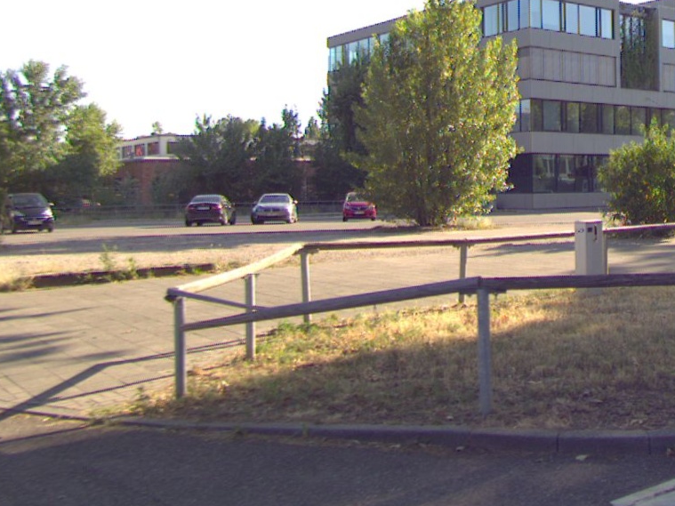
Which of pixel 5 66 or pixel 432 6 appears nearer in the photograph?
pixel 432 6

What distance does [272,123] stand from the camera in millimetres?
68482

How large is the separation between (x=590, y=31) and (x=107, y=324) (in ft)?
205

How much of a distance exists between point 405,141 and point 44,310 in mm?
22322

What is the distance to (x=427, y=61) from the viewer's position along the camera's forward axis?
31929 mm

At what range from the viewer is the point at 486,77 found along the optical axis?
31896 mm

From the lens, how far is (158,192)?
64.3m

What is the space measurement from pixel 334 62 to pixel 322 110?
407 cm

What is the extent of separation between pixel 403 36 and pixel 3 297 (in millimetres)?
24146

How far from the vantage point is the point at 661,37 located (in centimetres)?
7021

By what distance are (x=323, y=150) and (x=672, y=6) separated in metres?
32.2

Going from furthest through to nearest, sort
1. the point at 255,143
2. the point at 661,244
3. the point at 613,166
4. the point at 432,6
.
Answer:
the point at 255,143, the point at 432,6, the point at 613,166, the point at 661,244

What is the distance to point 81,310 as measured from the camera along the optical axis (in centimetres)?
1154

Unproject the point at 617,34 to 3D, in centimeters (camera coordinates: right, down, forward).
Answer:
(2242, -1687, 6755)

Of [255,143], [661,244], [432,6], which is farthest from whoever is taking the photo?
[255,143]

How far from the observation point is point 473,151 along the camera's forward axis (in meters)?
33.6

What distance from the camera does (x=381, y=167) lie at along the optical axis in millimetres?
34807

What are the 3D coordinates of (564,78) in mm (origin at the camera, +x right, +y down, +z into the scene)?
(17088, -12661, 64676)

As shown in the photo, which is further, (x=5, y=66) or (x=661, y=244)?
(x=5, y=66)

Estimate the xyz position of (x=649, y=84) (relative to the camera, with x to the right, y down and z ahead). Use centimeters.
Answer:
(2604, -1342, 7015)

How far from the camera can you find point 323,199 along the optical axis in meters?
69.9

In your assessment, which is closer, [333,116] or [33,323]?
[33,323]

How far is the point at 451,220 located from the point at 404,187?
292 centimetres
